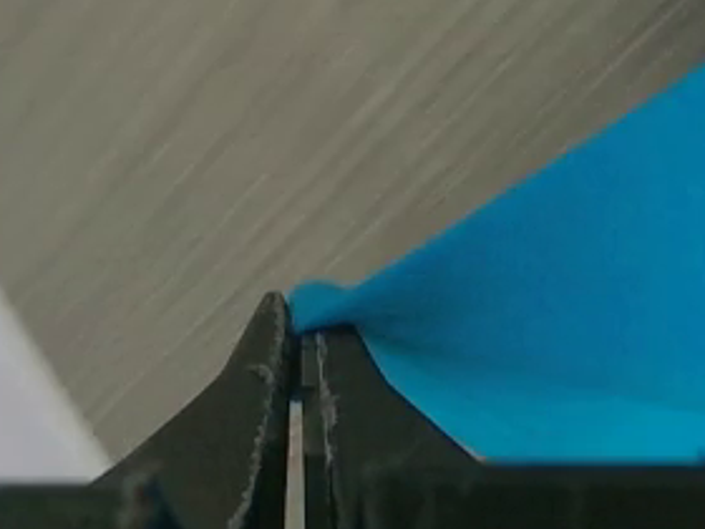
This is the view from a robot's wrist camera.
Where along the depth axis is point <1, 454>, counting from the camera? Reply in plain English. 53.2 cm from the camera.
Where along the depth axis is point <109, 411>, counting from the camera? Reply in plain English. 49.6 cm from the camera.
Where along the depth axis is point <152, 358>, counting from the camera? Reply in plain English. 47.6 cm from the camera.
Where along the depth axis is point <215, 502>, counting from the camera? Reply in plain English. 7.8 cm from the camera.
Where along the depth axis is point <245, 99>, counting from the camera? Reply in plain English. 42.3 cm from the camera.
Where along the depth axis is point <298, 260>, counting from the camera? Reply in plain English. 42.4 cm from the camera.
